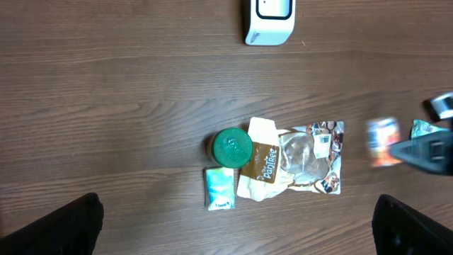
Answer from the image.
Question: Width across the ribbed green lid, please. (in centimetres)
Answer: 6.4 centimetres

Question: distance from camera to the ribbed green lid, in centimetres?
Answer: 36.9 centimetres

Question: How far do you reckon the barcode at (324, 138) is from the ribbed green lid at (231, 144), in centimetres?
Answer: 23.2 centimetres

